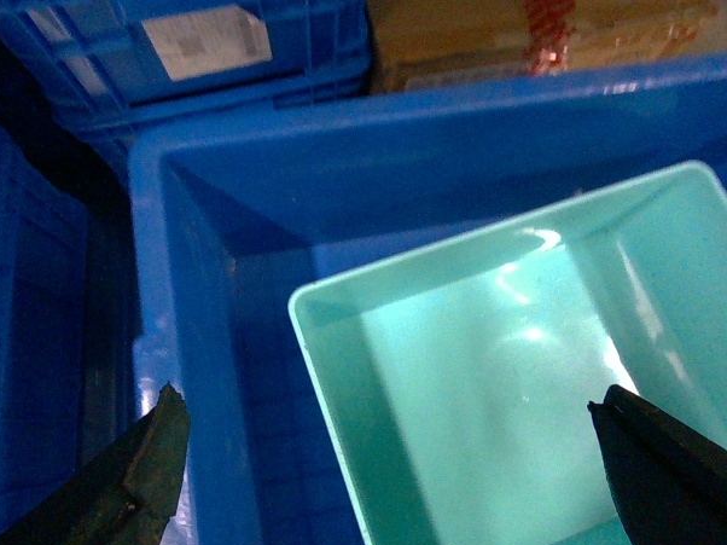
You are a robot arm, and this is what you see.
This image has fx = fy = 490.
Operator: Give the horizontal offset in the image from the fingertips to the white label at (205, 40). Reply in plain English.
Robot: From here, 12.7 centimeters to the left.
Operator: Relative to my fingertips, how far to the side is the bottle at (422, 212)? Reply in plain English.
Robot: I can't answer that: there isn't a bottle in the photo.
